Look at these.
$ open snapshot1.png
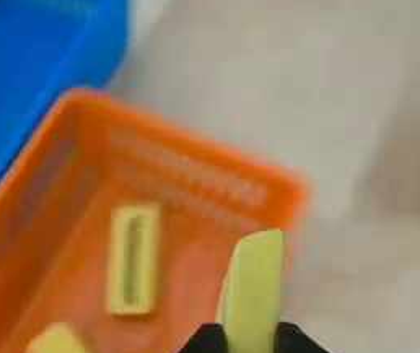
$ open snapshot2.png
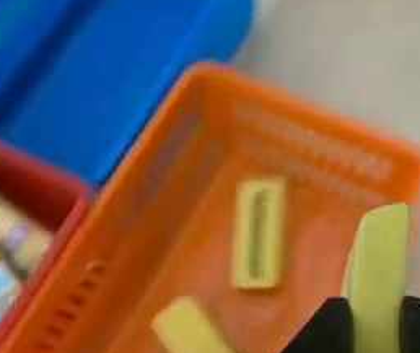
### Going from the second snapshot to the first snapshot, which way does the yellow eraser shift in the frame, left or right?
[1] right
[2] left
2

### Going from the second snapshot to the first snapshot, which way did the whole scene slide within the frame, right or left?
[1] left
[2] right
1

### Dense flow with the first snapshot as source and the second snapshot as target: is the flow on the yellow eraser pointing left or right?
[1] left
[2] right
2

